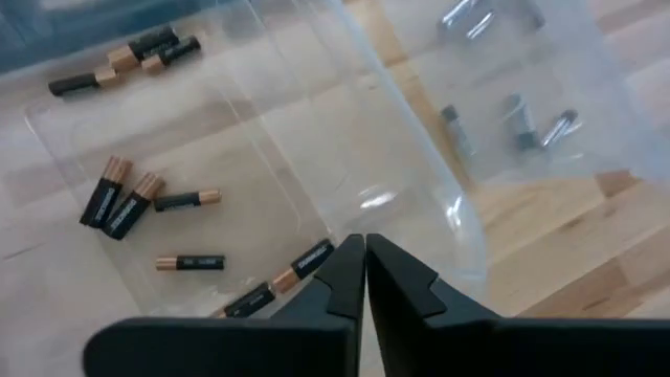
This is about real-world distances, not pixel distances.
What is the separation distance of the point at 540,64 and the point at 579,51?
0.147ft

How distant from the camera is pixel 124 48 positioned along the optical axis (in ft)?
0.818

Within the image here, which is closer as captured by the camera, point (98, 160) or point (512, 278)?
point (98, 160)

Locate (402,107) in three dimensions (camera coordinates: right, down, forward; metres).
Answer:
(0.053, -0.069, 0.277)

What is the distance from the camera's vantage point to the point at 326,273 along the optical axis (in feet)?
0.248

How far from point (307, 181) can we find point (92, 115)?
0.160 m

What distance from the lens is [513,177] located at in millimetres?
283

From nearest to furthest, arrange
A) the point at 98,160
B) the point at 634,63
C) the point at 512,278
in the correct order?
the point at 98,160, the point at 512,278, the point at 634,63

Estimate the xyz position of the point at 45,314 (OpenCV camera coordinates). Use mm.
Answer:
(-191, 81, 219)

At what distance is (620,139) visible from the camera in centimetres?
30.4

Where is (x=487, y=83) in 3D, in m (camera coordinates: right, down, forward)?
(0.130, -0.094, 0.292)

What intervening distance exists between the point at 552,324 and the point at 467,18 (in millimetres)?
325

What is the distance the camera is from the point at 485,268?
26.8 centimetres

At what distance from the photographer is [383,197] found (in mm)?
264

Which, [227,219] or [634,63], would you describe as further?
[634,63]

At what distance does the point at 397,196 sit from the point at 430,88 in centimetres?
9.7

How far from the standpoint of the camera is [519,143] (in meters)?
0.288

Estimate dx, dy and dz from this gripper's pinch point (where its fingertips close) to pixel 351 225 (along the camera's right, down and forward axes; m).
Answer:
(0.000, 0.007, 0.148)

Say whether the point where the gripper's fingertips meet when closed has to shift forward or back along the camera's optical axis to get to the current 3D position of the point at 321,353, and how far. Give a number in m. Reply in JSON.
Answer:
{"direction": "back", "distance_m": 0.074}

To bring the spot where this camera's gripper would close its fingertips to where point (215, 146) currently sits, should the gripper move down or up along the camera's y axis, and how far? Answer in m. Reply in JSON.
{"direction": "up", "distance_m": 0.053}

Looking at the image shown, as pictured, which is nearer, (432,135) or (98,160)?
(98,160)

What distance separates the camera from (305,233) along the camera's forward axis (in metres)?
0.251

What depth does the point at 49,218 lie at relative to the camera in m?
0.228

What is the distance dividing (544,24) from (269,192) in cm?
29.3

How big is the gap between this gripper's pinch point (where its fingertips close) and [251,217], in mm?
156

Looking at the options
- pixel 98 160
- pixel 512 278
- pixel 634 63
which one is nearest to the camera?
pixel 98 160

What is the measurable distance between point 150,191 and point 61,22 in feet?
0.449
